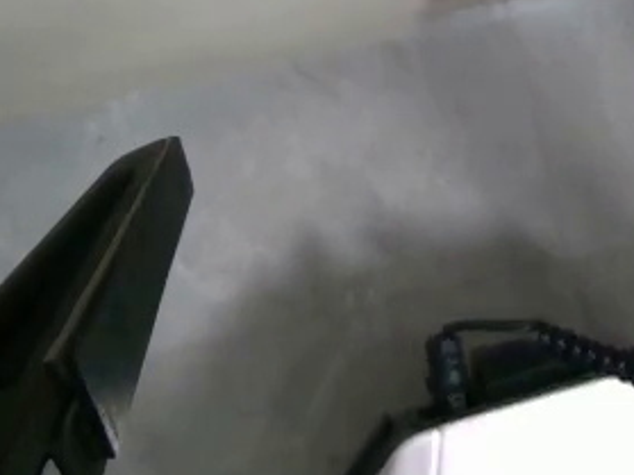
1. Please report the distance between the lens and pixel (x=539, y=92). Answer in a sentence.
From the lens, pixel (x=539, y=92) is about 28.6 in away.
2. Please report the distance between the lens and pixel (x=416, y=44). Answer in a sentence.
From the lens, pixel (x=416, y=44) is about 28.7 in away.
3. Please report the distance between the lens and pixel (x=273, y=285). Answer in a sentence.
From the lens, pixel (x=273, y=285) is about 28.6 in away.
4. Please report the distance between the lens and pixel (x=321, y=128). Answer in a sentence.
From the lens, pixel (x=321, y=128) is about 28.6 in away.
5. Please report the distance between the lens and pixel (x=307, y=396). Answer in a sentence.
From the lens, pixel (x=307, y=396) is about 28.4 in away.
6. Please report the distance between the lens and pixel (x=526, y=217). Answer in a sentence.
From the lens, pixel (x=526, y=217) is about 28.5 in away.
